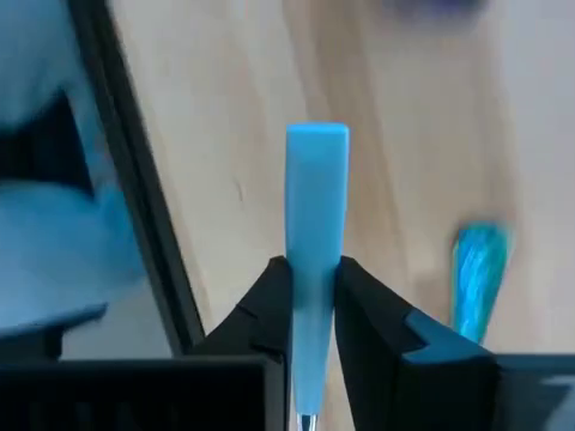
Not the pixel distance, the real one: how far is the spot at pixel (409, 30) from the teal-handled spoon at pixel (315, 205) (centimetres)?
approx. 8.6cm
Range to the teal-handled spoon at pixel (315, 205) (centimetres)?
approx. 8.8cm
Give me the depth of the spot at pixel (409, 30). Use centimetres.
approx. 13.5cm
Please tell me whether the spot at pixel (117, 158) or the spot at pixel (272, 22) is farther from the camera.
the spot at pixel (117, 158)
Say the depth of the spot at pixel (120, 162). Use centimetres.
approx. 16.8cm
